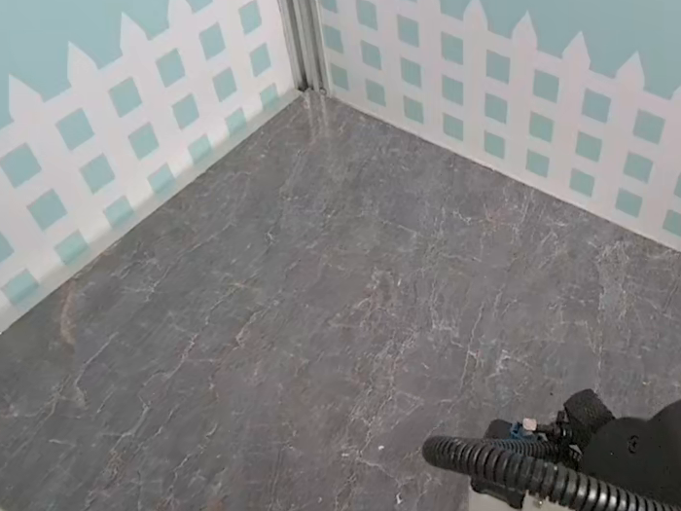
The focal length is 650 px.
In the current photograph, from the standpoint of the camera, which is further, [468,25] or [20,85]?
[468,25]

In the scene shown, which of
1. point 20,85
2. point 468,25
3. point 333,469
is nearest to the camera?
point 333,469

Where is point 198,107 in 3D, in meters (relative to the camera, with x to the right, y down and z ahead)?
(-0.148, -0.151, 0.829)

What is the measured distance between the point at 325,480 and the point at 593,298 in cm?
30.8

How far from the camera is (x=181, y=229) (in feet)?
2.456

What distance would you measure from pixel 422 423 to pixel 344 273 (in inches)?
7.22

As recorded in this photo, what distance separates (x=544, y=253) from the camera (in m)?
0.665

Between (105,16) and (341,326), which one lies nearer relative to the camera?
(341,326)

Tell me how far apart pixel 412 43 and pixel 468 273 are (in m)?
0.287

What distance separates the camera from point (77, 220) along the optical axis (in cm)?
75.8

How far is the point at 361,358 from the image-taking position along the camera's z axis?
1.995 feet

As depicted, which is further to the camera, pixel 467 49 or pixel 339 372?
pixel 467 49

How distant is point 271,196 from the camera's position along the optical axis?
2.521 ft

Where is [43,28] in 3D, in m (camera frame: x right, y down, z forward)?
(-0.246, -0.177, 0.672)

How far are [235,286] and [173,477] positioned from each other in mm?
193

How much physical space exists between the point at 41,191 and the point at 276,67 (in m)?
0.321

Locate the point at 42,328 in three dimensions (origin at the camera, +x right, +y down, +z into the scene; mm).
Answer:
(-265, 69, 680)

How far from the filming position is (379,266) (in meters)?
0.682

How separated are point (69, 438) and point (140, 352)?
9.0cm

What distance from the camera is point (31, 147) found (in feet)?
2.283

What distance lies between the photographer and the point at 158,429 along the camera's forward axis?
0.588 metres

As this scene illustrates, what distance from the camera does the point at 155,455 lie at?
1.875ft

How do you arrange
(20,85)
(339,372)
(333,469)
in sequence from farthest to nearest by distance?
(20,85)
(339,372)
(333,469)
